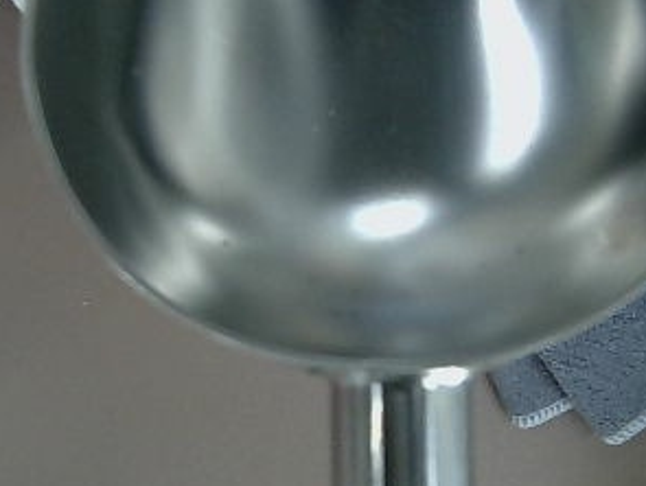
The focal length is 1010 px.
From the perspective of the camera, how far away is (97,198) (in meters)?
0.128

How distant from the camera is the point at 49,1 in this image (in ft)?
0.447

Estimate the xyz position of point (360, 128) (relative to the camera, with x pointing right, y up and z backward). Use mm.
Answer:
(4, 14, -122)

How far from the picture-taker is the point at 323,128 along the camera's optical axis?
0.401ft

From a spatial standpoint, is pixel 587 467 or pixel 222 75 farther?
pixel 587 467

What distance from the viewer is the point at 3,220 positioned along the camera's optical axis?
0.317 m

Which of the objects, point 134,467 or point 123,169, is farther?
point 134,467

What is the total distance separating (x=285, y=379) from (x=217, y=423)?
0.093 feet

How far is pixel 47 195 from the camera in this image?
316mm

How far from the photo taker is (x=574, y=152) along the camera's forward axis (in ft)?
0.414

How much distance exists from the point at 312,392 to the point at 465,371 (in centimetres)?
24.0

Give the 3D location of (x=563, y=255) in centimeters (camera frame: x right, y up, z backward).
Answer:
(2.9, -0.2, -12.5)

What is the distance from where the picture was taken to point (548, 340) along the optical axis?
12.7 centimetres

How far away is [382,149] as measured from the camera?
122 mm

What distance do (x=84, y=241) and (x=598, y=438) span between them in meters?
0.192

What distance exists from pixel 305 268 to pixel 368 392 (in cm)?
2.1

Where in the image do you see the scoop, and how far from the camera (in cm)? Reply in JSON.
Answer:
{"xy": [397, 79], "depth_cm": 12.2}

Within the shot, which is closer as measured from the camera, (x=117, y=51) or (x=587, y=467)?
(x=117, y=51)
